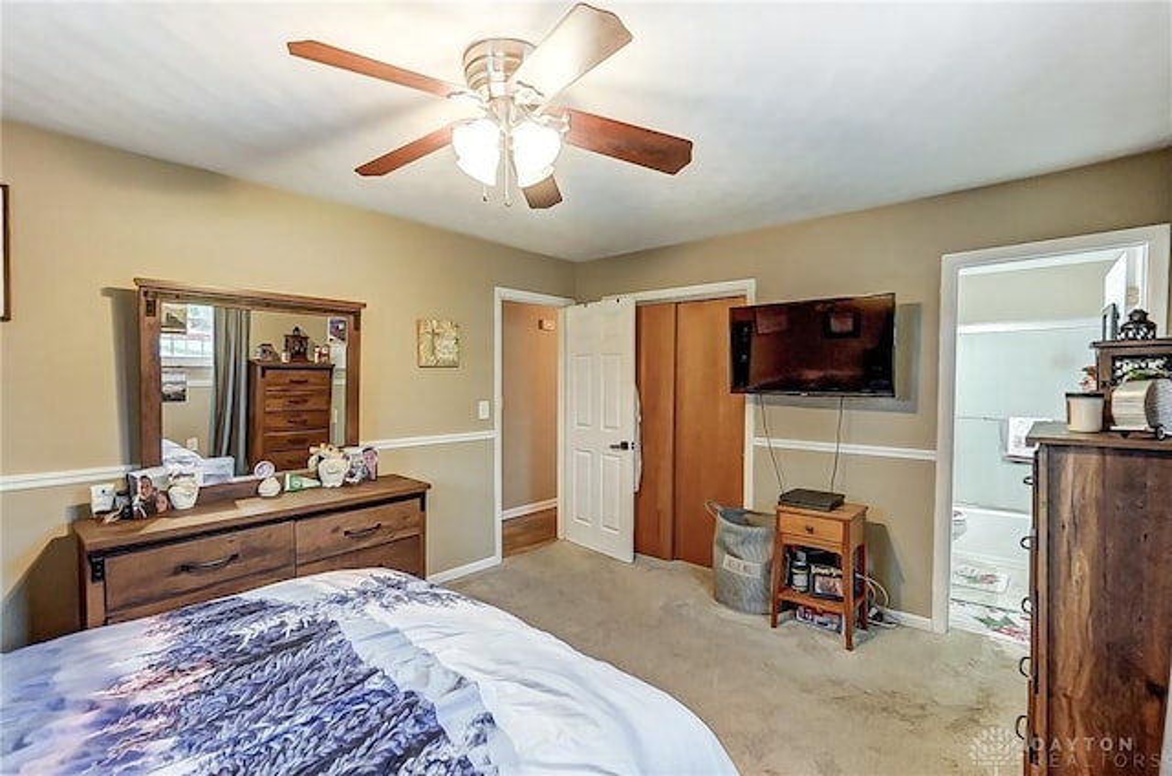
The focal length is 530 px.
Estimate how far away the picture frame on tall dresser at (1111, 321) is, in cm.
203.7
